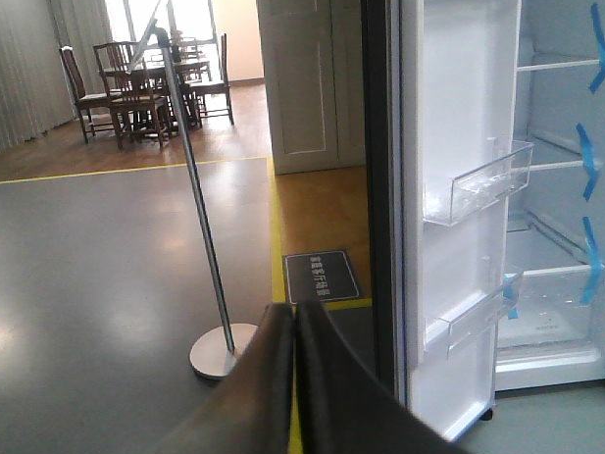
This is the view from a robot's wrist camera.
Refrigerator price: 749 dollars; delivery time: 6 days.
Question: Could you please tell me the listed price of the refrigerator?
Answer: The listed price of the refrigerator is 749 dollars.

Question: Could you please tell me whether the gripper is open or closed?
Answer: It can't be clearly told.

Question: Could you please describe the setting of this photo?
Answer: It is an indoor space with a smooth floor, an open fridge on the right, and a table with chairs in the background.

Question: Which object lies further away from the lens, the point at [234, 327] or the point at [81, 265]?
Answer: point at [81, 265]

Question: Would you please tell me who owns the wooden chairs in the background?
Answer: The photo can't tell that.

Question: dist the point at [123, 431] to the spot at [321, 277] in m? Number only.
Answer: 1.0

